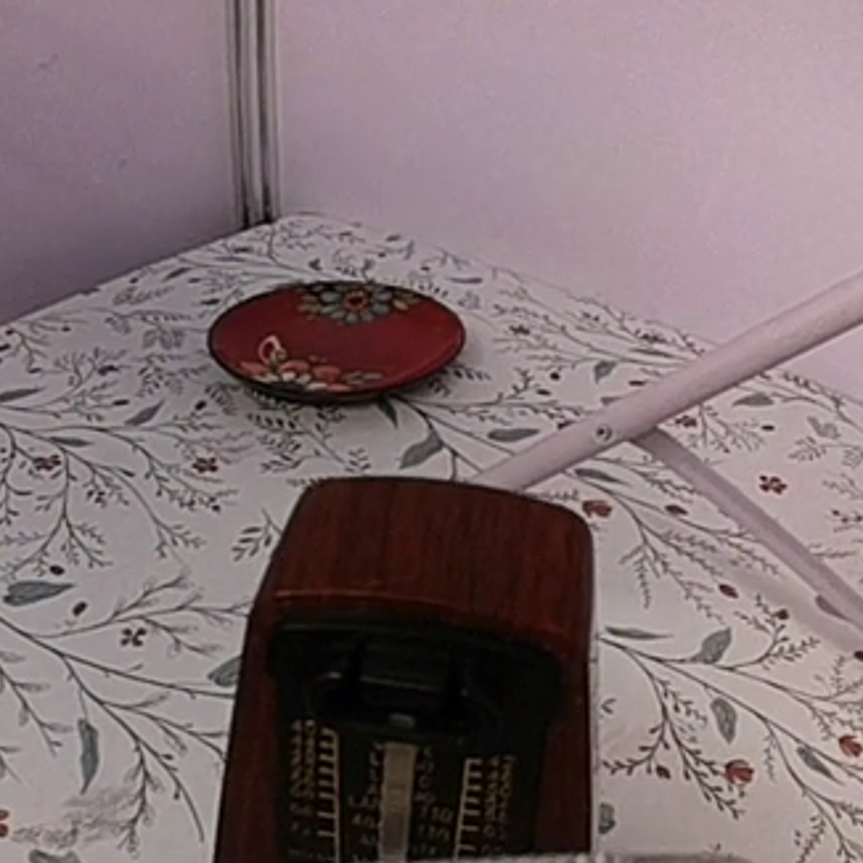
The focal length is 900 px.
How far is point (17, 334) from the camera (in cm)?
59.4
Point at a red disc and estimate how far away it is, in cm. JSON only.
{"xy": [311, 342], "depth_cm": 56.1}
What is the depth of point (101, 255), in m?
0.717
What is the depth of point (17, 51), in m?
0.564
